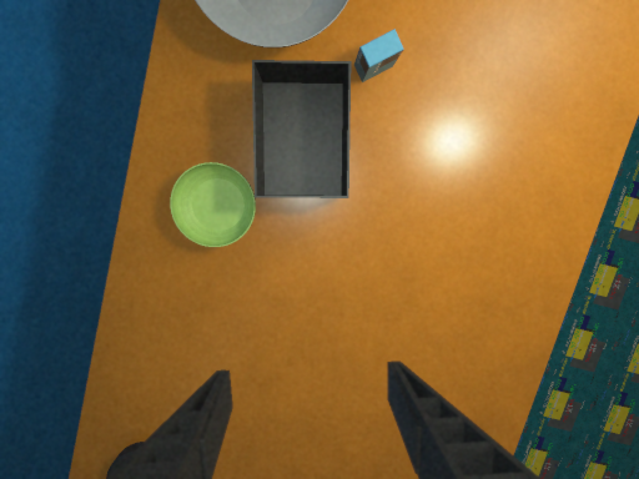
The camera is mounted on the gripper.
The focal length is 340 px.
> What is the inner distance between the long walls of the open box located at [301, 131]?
About 0.093 metres
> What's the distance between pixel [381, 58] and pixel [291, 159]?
About 0.144 metres
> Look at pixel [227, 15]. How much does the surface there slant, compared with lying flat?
About 42°
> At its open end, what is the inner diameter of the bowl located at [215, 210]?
About 0.092 metres
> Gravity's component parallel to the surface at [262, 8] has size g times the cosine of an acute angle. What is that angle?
About 90°
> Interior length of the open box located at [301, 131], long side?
About 0.129 metres
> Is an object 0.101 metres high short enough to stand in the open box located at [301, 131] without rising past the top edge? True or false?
False
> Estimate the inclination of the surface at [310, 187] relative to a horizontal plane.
About 0°
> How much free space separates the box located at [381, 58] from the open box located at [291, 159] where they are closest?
About 0.018 metres
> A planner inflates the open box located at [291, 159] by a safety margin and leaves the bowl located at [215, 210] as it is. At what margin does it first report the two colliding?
About 0.006 metres
